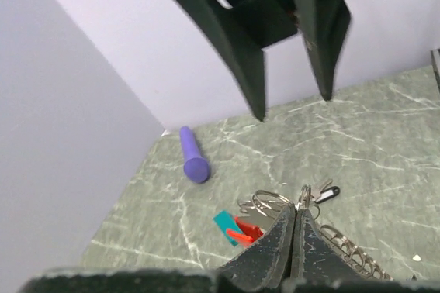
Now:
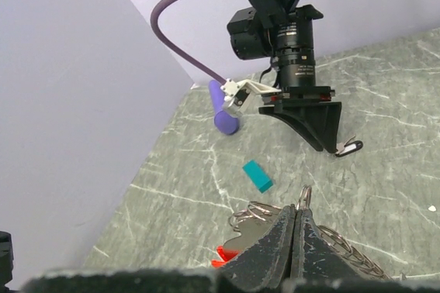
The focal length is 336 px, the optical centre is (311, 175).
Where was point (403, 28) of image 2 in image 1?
[375, 71]
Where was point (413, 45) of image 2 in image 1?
[385, 87]
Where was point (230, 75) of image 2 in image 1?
[201, 121]
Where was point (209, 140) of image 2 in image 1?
[179, 190]
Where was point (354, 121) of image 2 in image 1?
[329, 165]
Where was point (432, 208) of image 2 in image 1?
[417, 257]
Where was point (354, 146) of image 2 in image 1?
[331, 192]
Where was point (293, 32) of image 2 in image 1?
moved
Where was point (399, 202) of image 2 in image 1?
[381, 252]
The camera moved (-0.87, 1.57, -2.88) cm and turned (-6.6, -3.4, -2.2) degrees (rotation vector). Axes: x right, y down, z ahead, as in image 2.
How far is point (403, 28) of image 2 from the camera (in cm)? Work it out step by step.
Match in image 1: (375, 71)
Lens distortion: small
Without the rotation = (375, 71) rotated by (6.6, 3.4, 2.2) degrees = (404, 28)
Parallax in x = 404 - 403 = 1 px, too small to triangulate
Depth by eye ~ 72.4 cm
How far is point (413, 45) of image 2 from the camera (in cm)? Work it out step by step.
Match in image 1: (385, 87)
Lens distortion: small
Without the rotation = (385, 87) rotated by (6.6, 3.4, 2.2) degrees = (414, 46)
Parallax in x = 414 - 413 = 1 px, too small to triangulate
Depth by eye ~ 66.7 cm
